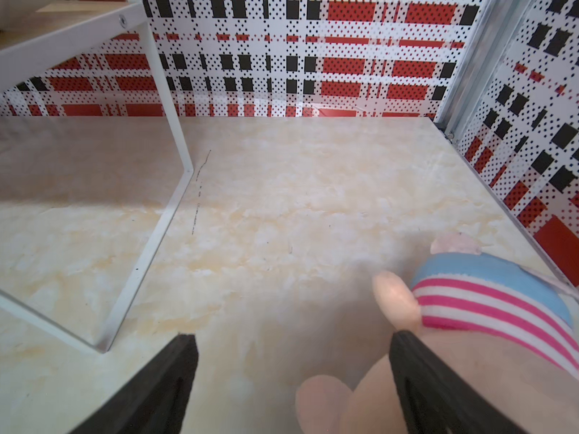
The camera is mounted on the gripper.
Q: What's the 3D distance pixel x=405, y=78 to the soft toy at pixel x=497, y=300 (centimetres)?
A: 39.8
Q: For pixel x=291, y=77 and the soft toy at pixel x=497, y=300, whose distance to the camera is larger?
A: pixel x=291, y=77
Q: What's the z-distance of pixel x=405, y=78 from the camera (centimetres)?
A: 41.3
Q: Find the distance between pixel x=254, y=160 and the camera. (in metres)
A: 0.346
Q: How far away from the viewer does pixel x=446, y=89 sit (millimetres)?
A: 419
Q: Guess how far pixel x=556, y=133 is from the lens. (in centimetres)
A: 28.2
